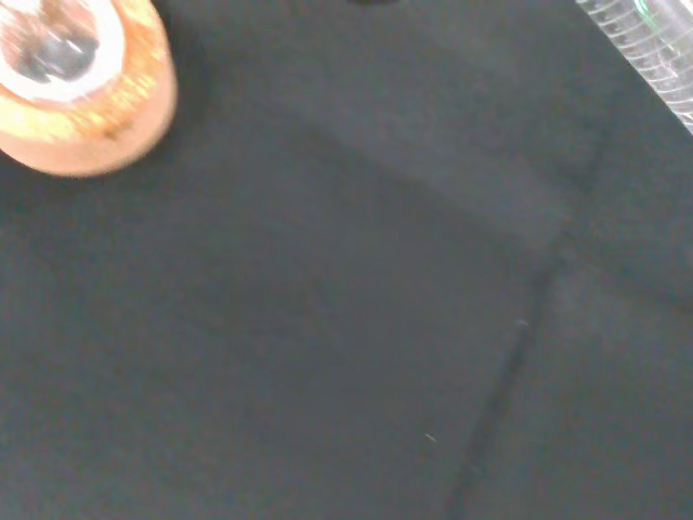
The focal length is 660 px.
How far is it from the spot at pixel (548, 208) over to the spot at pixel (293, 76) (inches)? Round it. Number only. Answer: 5
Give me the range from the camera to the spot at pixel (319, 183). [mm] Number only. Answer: 285
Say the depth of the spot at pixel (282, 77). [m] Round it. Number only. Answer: 0.30
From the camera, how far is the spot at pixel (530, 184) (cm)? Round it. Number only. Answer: 30
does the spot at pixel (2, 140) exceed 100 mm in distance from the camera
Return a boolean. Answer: true
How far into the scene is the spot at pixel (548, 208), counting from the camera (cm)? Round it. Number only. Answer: 30
